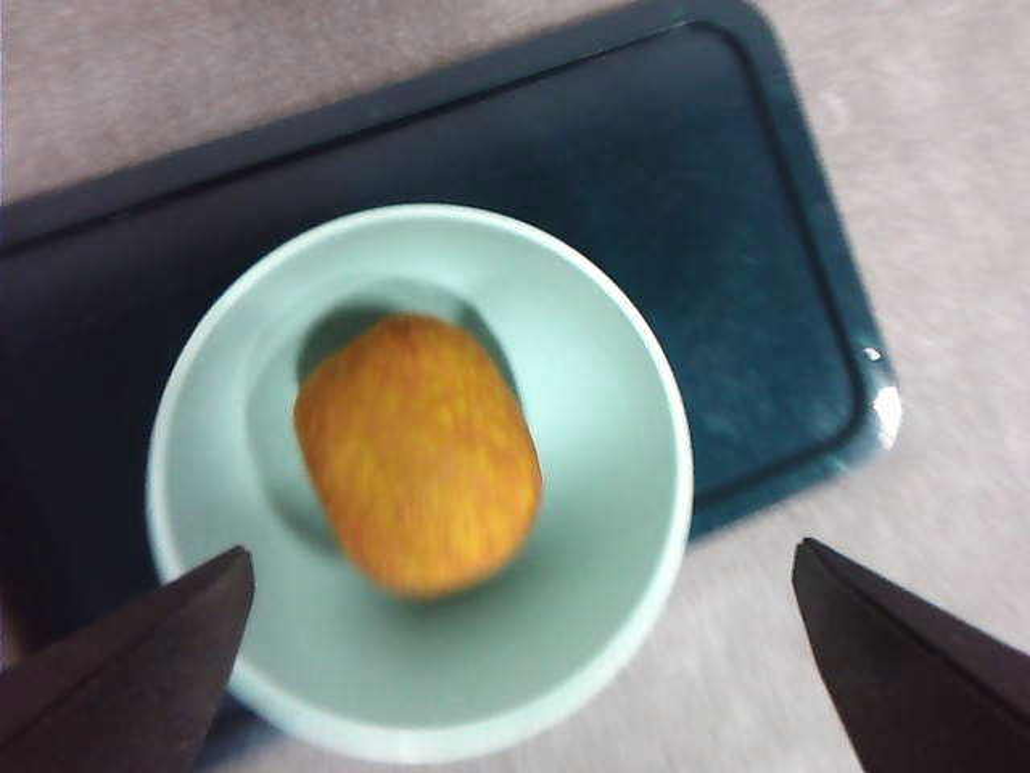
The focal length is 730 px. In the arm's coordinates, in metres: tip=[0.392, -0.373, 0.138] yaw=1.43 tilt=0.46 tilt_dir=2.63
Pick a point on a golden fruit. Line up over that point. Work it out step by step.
Golden fruit: pixel (419, 454)
Where the gripper would land: (490, 523)
Offset right in the picture ≈ -0.018 m
Offset up in the picture ≈ 0.017 m
Picture right, in the arm's axes = (cos(yaw), sin(yaw)) = (cos(1.43), sin(1.43)) = (0.140, 0.990)
Picture up, in the arm's axes = (-sin(yaw), cos(yaw)) = (-0.990, 0.140)
Move = offset right * picture right + offset up * picture up = -0.018 * (0.140, 0.990) + 0.017 * (-0.990, 0.140) = (-0.019, -0.015) m
Goal = tip + move = (0.392, -0.373) + (-0.019, -0.015) = (0.373, -0.388) m
Length of the move = sqrt((-0.019)^2 + (-0.015)^2) = 0.024 m
Already lined up (within 0.02 m)? 0.024 >= 0.02, so no
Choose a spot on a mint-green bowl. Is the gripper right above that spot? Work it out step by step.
Mint-green bowl: pixel (620, 363)
Where the gripper would land: (490, 523)
Offset right in the picture ≈ 0.034 m
Offset up in the picture ≈ 0.040 m
Picture right, in the arm's axes = (cos(yaw), sin(yaw)) = (cos(1.43), sin(1.43)) = (0.140, 0.990)
Picture up, in the arm's axes = (-sin(yaw), cos(yaw)) = (-0.990, 0.140)
Move = offset right * picture right + offset up * picture up = 0.034 * (0.140, 0.990) + 0.040 * (-0.990, 0.140) = (-0.035, 0.039) m
Goal = tip + move = (0.392, -0.373) + (-0.035, 0.039) = (0.357, -0.334) m
Length of the move = sqrt((-0.035)^2 + 0.039^2) = 0.052 m
Lined up (within 0.02 m)? 0.052 >= 0.02, so no
